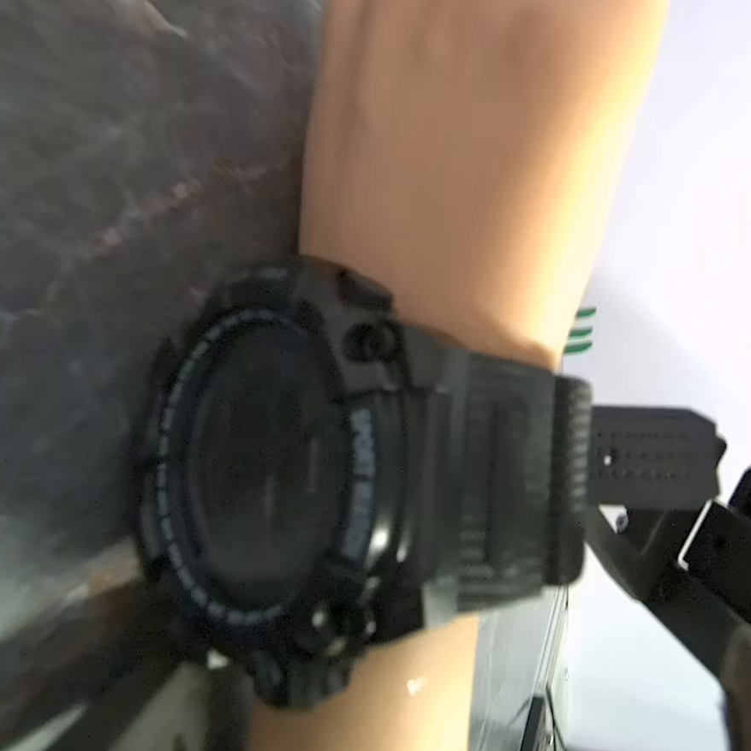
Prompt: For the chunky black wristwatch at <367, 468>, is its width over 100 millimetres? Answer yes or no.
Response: no

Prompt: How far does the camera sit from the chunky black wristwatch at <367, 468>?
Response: Around 68 millimetres.

